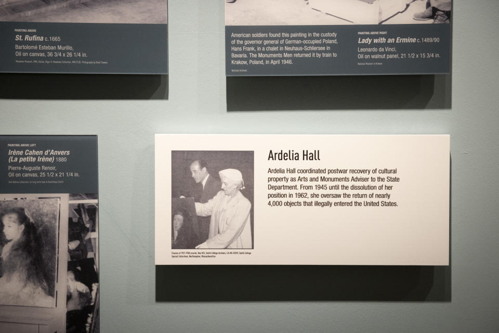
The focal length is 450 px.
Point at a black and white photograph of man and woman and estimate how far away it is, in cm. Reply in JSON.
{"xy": [212, 199], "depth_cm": 65.3}
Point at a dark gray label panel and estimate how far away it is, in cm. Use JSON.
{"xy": [336, 49], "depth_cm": 64.2}
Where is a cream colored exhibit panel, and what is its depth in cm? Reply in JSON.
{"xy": [304, 199], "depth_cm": 65.1}
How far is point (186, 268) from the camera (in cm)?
67.8
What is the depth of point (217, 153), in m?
0.648
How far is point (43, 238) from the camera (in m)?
0.664
